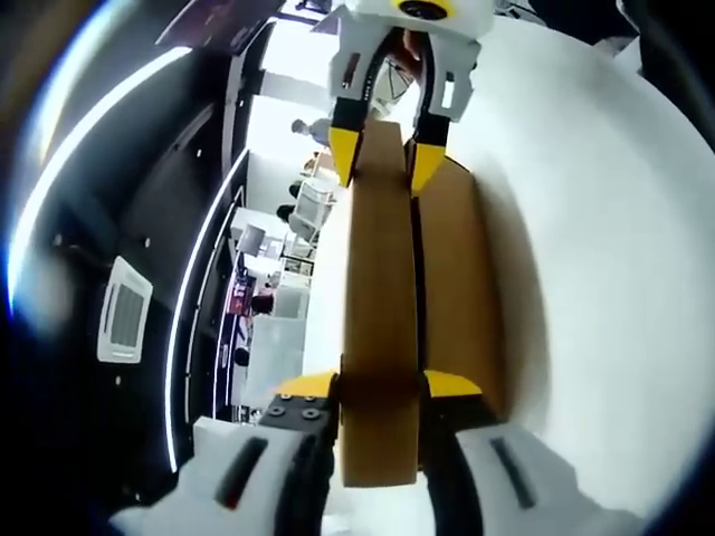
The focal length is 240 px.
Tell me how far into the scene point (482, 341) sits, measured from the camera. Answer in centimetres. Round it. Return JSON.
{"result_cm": 17}
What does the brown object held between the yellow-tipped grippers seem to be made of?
It seems to be made of cardboard.
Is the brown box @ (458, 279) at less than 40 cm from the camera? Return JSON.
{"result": true}
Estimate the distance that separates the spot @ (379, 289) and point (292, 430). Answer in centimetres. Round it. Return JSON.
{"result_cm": 9}
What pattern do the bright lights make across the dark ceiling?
Long glowing white lines
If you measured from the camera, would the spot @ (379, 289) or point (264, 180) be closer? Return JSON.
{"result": "spot @ (379, 289)"}
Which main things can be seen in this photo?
Grippers with yellow tips, brown boxes, a white surface, ceiling lights, a ceiling vent, chairs and people
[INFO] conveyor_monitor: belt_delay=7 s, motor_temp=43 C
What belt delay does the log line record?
The log line records a belt delay of 7 s.
